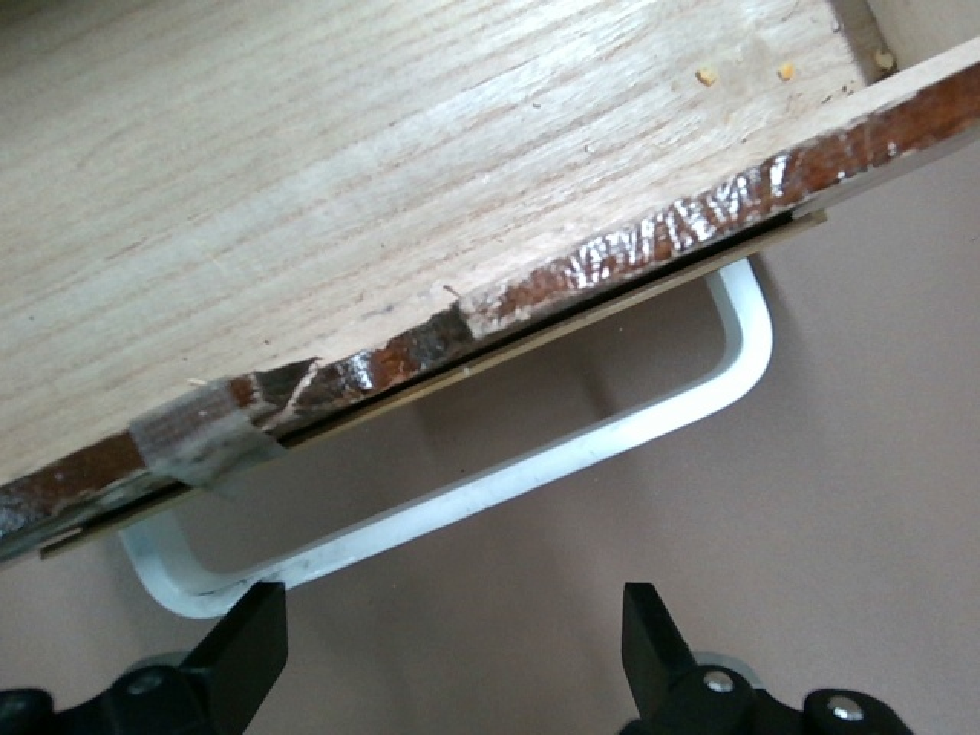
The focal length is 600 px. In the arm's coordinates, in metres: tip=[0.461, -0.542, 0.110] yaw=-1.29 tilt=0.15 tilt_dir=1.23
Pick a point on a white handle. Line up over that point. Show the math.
White handle: at (172, 573)
Spot straight below the gripper: (505, 503)
Offset right in the image ≈ -0.070 m
Offset up in the image ≈ 0.012 m, ignoring height (the point only appears below the landing spot because of the viewpoint)
Image right, in the arm's axes = (cos(yaw), sin(yaw)) = (cos(-1.29), sin(-1.29)) = (0.277, -0.961)
Image up, in the arm's axes = (-sin(yaw), cos(yaw)) = (0.961, 0.277)
Move = offset right × image right + offset up × image up = -0.070 × (0.277, -0.961) + 0.012 × (0.961, 0.277) = (-0.008, 0.071) m
Goal = tip + move = (0.461, -0.542) + (-0.008, 0.071) = (0.453, -0.471) m
Distance to move = √((-0.008)² + 0.071²) = 0.071 m
Lined up to begin with (within 0.02 m)? 0.071 ≥ 0.02, so no
